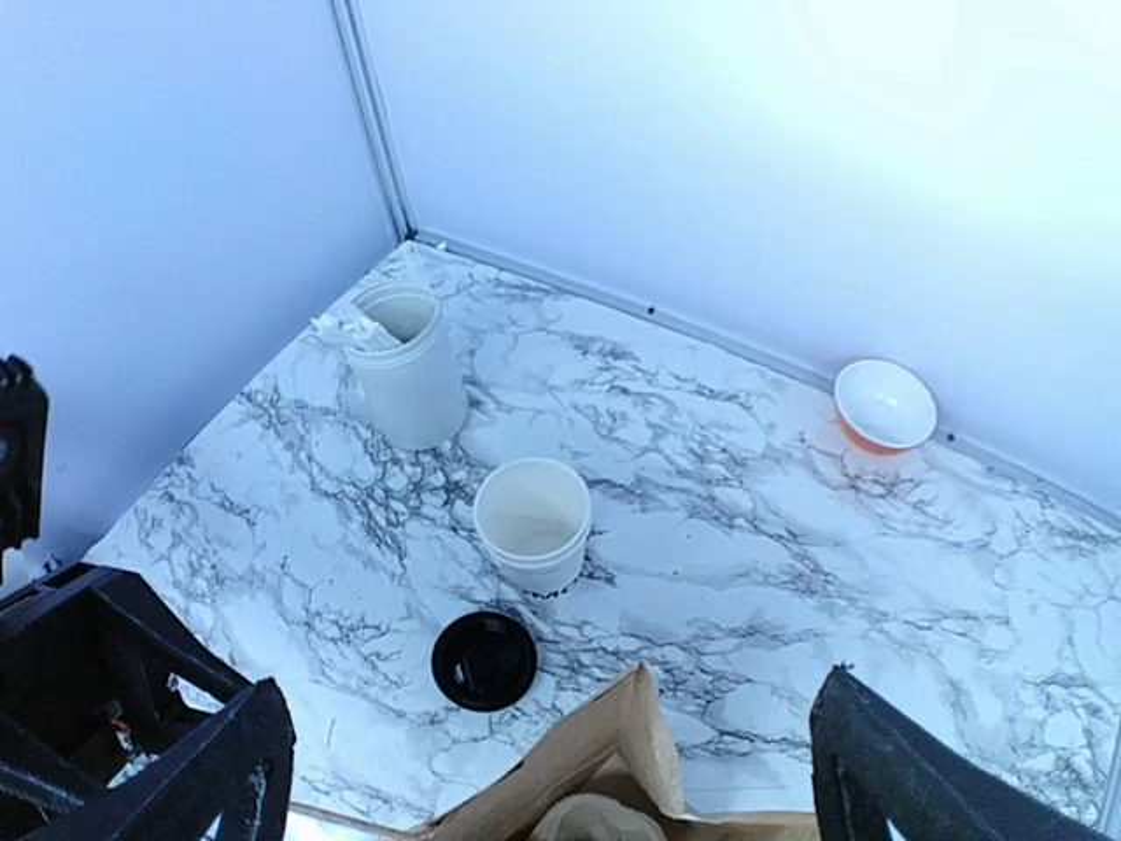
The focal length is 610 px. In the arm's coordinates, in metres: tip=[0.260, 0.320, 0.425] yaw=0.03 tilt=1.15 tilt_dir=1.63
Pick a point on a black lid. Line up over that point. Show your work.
Black lid: pixel (484, 656)
Spot straight below the gripper: (592, 811)
Error right in the picture: about -0.088 m
Error up in the picture: about 0.138 m
Picture right, in the arm's axes = (cos(yaw), sin(yaw)) = (cos(0.03), sin(0.03)) = (1.000, 0.030)
Picture up, in the arm's axes = (-sin(yaw), cos(yaw)) = (-0.030, 1.000)
Move = error right * picture right + error up * picture up = -0.088 * (1.000, 0.030) + 0.138 * (-0.030, 1.000) = (-0.092, 0.135) m
Goal = tip + move = (0.260, 0.320) + (-0.092, 0.135) = (0.168, 0.455) m
Distance to move = sqrt((-0.092)^2 + 0.135^2) = 0.163 m
Lined up before moving (within 0.02 m)? 0.163 >= 0.02, so no
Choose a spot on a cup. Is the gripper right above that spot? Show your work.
Cup: pixel (531, 512)
Spot straight below the gripper: (592, 811)
Error right in the picture: about -0.036 m
Error up in the picture: about 0.221 m
Picture right, in the arm's axes = (cos(yaw), sin(yaw)) = (cos(0.03), sin(0.03)) = (1.000, 0.030)
Picture up, in the arm's axes = (-sin(yaw), cos(yaw)) = (-0.030, 1.000)
Move = error right * picture right + error up * picture up = -0.036 * (1.000, 0.030) + 0.221 * (-0.030, 1.000) = (-0.043, 0.220) m
Goal = tip + move = (0.260, 0.320) + (-0.043, 0.220) = (0.217, 0.540) m
Distance to move = sqrt((-0.043)^2 + 0.220^2) = 0.224 m
Lined up (within 0.02 m)? 0.224 >= 0.02, so no
